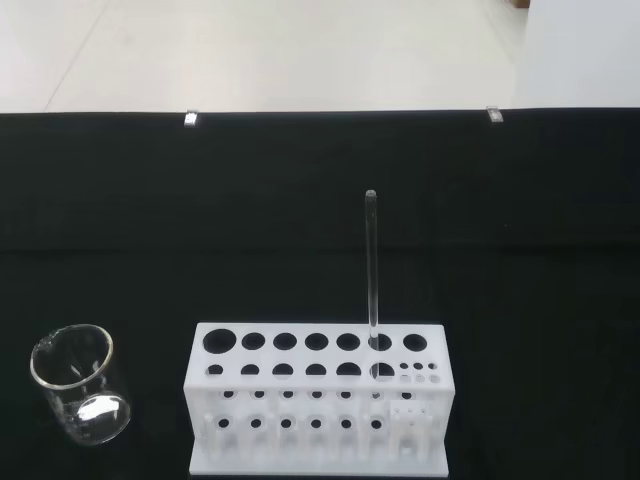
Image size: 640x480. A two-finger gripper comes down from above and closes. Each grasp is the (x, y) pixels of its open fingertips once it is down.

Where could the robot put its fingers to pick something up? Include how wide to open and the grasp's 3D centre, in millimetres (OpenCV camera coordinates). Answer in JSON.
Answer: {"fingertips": [[28, 398], [129, 352]], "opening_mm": 89, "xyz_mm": [-215, 119, 546]}

